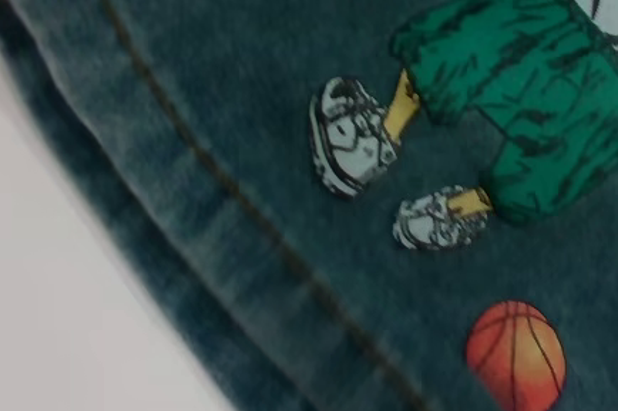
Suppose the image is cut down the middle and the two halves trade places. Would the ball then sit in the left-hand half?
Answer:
yes
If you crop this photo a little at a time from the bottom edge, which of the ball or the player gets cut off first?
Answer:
the ball
